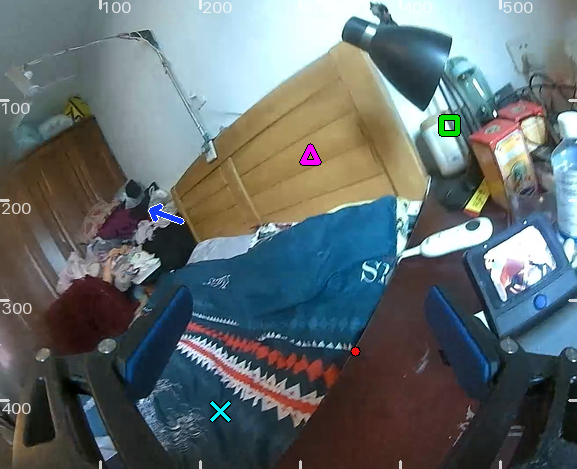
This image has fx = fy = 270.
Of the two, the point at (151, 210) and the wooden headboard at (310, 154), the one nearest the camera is the wooden headboard at (310, 154).
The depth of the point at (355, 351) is 15 inches.
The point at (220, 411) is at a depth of 19 inches.
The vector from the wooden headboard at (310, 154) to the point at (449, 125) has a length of 17 inches.
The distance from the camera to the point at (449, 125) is 20 inches.
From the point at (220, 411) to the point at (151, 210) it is 63 inches.
